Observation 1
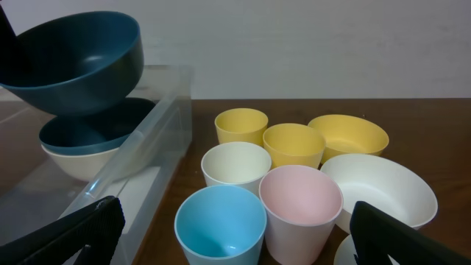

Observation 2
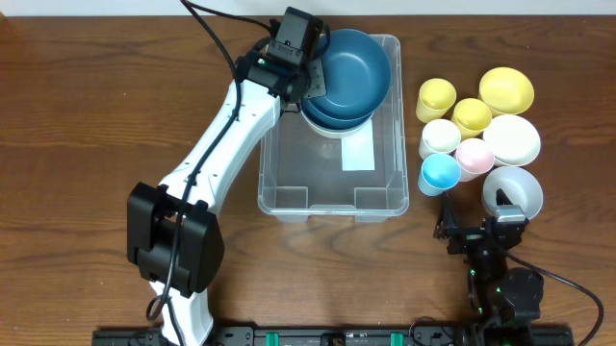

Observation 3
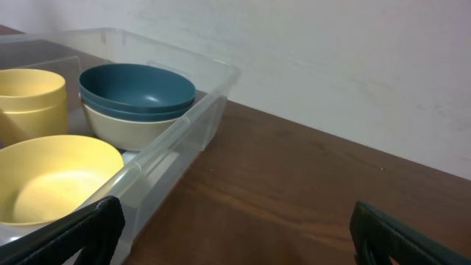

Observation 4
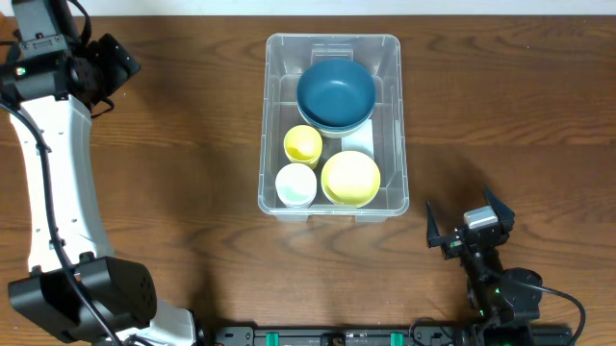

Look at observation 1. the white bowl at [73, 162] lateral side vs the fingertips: left
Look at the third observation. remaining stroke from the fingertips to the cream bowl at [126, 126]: 213 mm
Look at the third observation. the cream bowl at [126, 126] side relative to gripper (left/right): left
